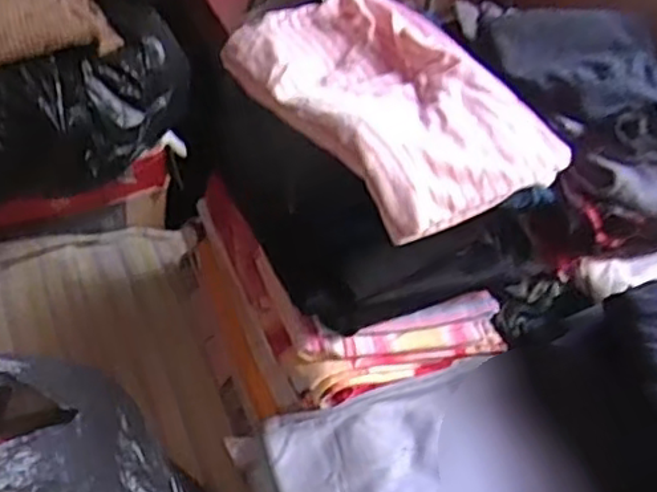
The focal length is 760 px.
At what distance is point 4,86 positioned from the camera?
3.200 feet

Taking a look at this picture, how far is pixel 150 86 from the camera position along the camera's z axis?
3.586 ft

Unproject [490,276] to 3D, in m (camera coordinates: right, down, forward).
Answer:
(0.173, 0.033, 0.819)

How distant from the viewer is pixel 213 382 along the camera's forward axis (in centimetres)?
102.9

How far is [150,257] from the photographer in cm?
118.0

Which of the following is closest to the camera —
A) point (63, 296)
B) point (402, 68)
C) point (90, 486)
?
point (90, 486)

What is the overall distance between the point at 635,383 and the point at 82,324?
0.719 m

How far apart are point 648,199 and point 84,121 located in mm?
725

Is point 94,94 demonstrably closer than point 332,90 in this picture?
No

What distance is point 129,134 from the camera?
1.092 m

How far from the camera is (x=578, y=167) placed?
874 millimetres

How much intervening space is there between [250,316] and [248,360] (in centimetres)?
5.8

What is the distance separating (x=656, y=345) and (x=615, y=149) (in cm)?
22.8

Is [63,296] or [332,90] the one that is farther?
[63,296]

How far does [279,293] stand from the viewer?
2.816 ft

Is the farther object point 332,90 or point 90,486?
point 332,90

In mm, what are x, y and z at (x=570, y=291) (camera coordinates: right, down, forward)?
(288, 54, 913)

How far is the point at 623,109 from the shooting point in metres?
0.854

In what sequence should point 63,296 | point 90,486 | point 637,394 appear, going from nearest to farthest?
1. point 90,486
2. point 637,394
3. point 63,296

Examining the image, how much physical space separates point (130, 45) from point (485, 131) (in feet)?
1.854

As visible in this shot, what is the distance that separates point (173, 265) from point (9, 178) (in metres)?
0.272

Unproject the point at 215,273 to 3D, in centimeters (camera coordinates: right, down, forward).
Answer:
(-15.3, 3.8, 102.2)

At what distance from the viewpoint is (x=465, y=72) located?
0.809 m
